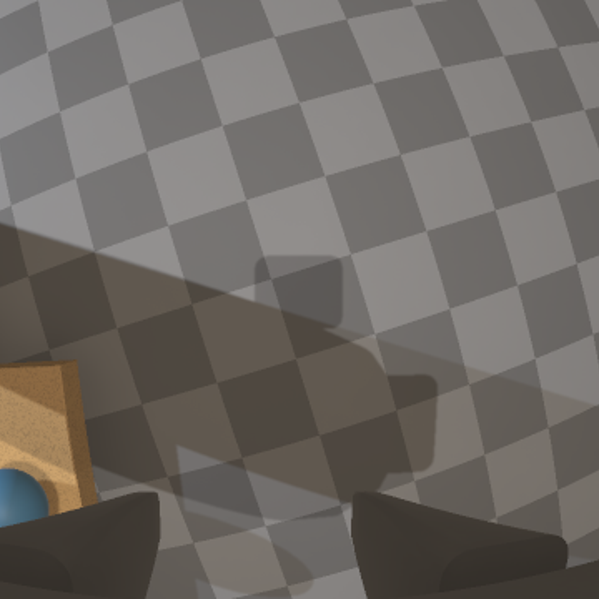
would 20 centimetres of forward travel leave the gripper short of the ball
Answer in JSON. -> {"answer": false}
In tool terms, how much left/right and up/down until the tool tip points at the spot at pixel (455, 393)? (Unit: centimeters) Answer in JSON. Positive means right and down. -> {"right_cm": 11.2, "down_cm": -1.2}
How far in front of the end effector tip, along its axis, is the box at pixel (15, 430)? (Unit: centimeters) Answer in JSON. -> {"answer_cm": 12.0}
What offset, measured in the gripper's frame, separates the fingertips from the spot at pixel (579, 375)? (Unit: centimeters) Answer in JSON. Positive means right and down and forward. -> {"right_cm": 19.7, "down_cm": -1.8, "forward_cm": 12.9}
